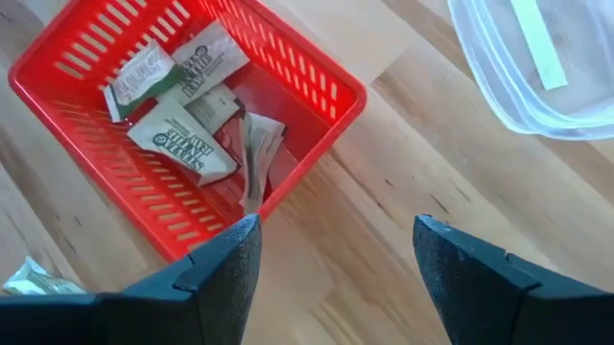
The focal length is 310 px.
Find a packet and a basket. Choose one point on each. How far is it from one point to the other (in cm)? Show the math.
Packet: at (167, 133), depth ≈ 18.6 cm
Basket: at (293, 86), depth ≈ 19.0 cm
Gap across the image ≈ 8.1 cm
Depth gap = 19.0 - 18.6 = 0.4 cm
Straight-line distance = √(gap across the image² + depth gap²) = √(8.1² + 0.4²) = 8.1 cm
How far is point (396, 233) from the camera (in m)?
0.177
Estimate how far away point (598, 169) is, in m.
0.164
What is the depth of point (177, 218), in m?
0.159
